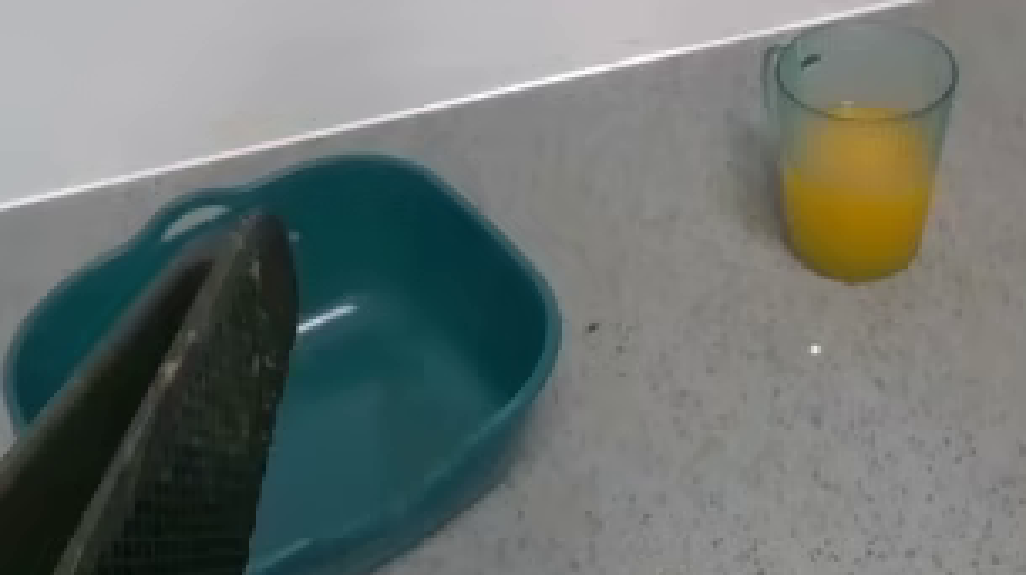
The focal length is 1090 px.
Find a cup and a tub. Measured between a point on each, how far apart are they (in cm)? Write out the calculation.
Cup: pixel (859, 149), depth ≈ 49.4 cm
Tub: pixel (398, 368), depth ≈ 54.6 cm
Difference across the image ≈ 24.3 cm
Depth difference = 54.6 - 49.4 = 5.2 cm
Straight-line distance = √(difference across the image² + depth difference²) = √(24.3² + 5.2²) = 24.9 cm
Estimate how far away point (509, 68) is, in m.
0.701
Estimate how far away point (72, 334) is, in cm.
49.1
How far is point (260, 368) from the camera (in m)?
0.108
